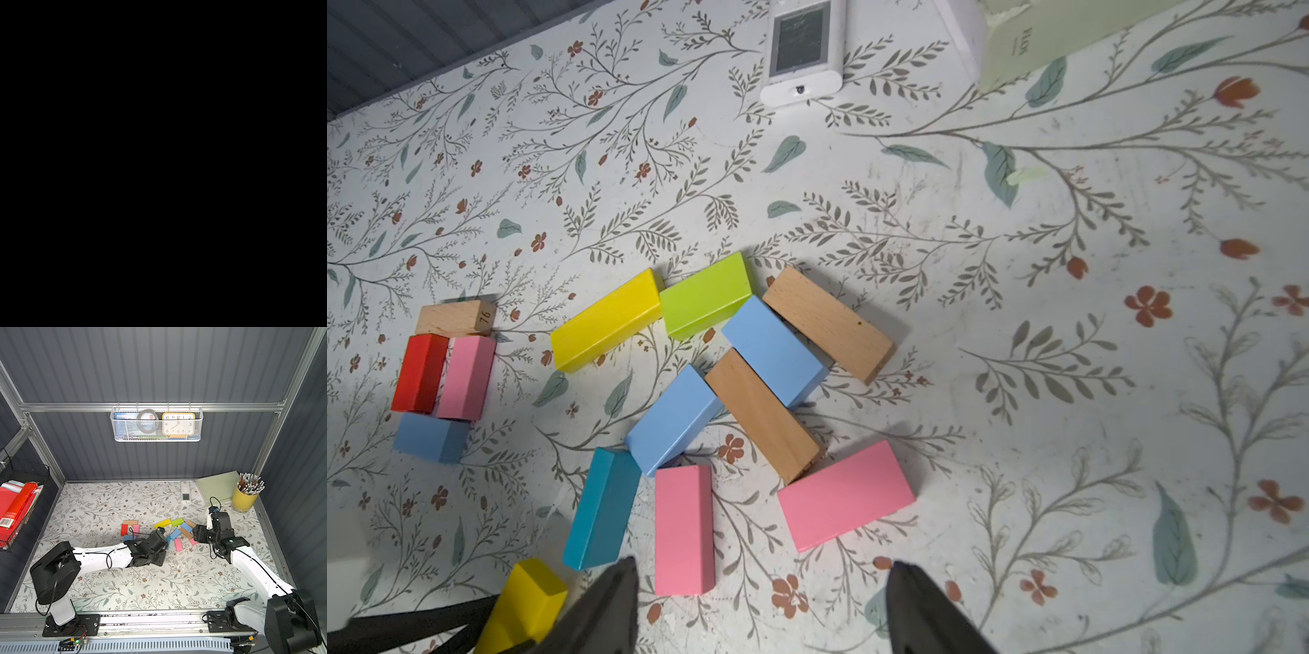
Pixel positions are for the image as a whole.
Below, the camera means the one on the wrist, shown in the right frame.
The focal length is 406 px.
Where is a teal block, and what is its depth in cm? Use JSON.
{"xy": [605, 508], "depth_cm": 22.9}
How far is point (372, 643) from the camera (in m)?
0.174
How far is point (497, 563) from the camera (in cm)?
27.4
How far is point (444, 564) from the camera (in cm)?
29.0
